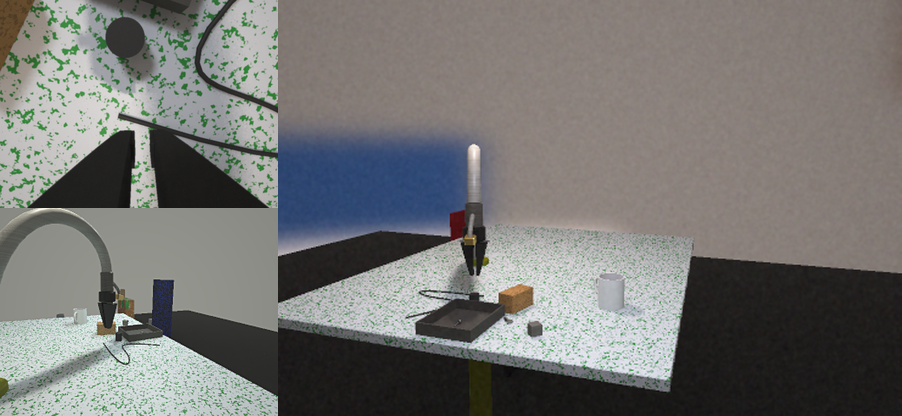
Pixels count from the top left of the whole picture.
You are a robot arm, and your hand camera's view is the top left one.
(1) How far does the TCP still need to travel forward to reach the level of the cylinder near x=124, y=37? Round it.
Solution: 4 cm
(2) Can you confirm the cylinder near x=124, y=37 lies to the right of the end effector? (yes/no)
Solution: No
